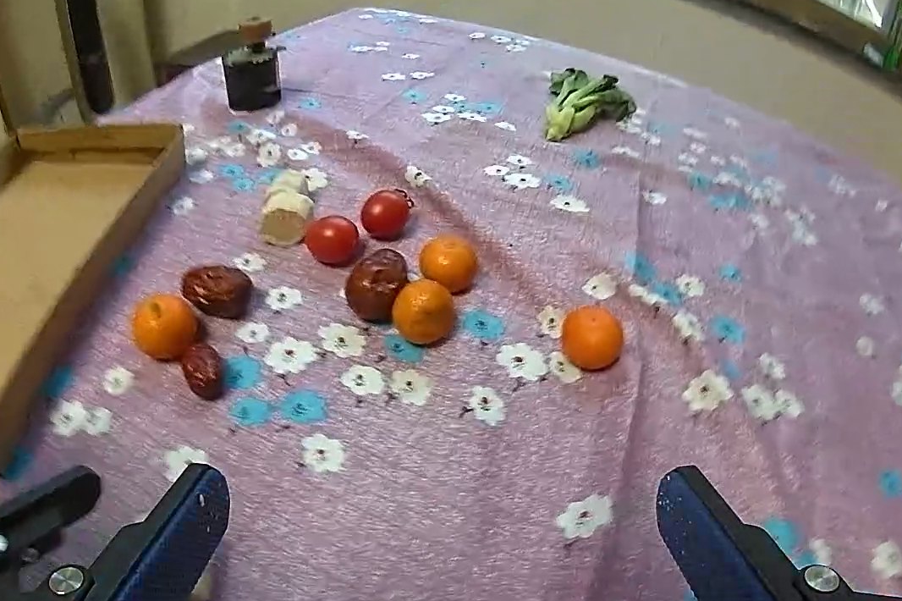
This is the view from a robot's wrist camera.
(1) Checking: how far is the cardboard tray near (1, 268) from my camera right now? Reply in plain English.
Solution: 0.281 meters or so.
(2) The orange near (593, 337) less wide than 0.06 meters? (Y/N)
Solution: Y
